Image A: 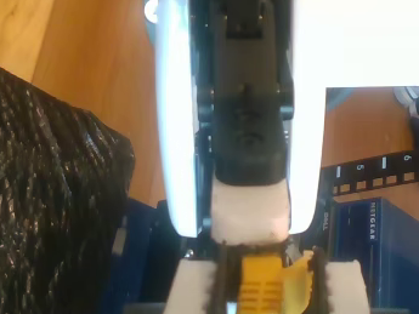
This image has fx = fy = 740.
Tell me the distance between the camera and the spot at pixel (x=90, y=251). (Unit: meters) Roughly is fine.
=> ~0.64 m
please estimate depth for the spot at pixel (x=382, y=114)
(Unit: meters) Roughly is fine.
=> ~2.98 m
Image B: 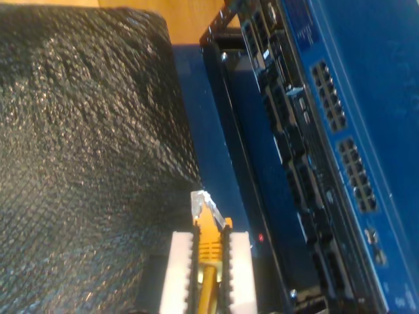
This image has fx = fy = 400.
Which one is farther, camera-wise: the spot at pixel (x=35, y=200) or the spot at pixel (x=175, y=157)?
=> The spot at pixel (x=175, y=157)
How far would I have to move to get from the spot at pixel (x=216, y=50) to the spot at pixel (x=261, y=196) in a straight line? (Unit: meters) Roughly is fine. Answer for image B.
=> ~0.26 m
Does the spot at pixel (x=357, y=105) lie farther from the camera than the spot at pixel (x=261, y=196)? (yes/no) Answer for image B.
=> No
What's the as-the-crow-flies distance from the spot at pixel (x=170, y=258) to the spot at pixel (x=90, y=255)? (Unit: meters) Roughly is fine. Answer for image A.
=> ~0.12 m
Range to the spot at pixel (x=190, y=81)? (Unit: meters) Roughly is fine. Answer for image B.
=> ~0.68 m
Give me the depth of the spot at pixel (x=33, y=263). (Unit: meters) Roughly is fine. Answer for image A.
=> ~0.60 m
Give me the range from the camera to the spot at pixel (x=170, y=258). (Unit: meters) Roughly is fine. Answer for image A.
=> ~0.74 m
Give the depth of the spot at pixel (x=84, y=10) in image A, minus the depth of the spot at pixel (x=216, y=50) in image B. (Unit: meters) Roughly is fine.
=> 1.31 m
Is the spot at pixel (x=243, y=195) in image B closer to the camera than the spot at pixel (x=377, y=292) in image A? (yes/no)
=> No
